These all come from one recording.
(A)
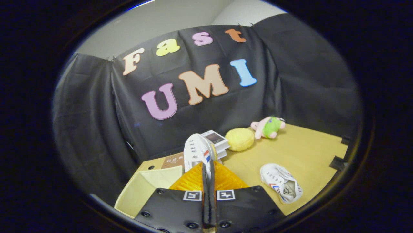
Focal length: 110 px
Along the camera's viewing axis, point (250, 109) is 92 cm out.
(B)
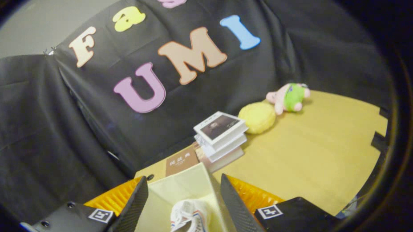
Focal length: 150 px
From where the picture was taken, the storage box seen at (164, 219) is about 31 cm away.
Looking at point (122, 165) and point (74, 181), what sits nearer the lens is point (74, 181).
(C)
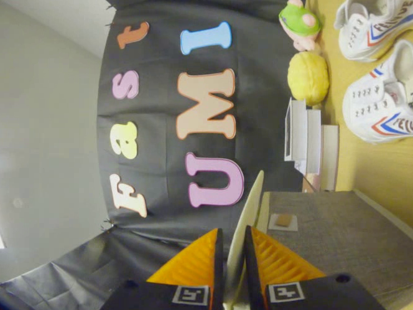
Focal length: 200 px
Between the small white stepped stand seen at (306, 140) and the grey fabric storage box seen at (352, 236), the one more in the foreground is the grey fabric storage box.
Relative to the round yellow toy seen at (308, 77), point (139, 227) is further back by 80 cm.
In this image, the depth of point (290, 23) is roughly 43 cm.
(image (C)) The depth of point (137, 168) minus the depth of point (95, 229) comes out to -31 cm.
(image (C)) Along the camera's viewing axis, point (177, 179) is 108 cm out.
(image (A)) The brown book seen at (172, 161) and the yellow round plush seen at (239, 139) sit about 43 cm from each other.
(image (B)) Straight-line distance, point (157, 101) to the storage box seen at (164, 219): 75 cm.
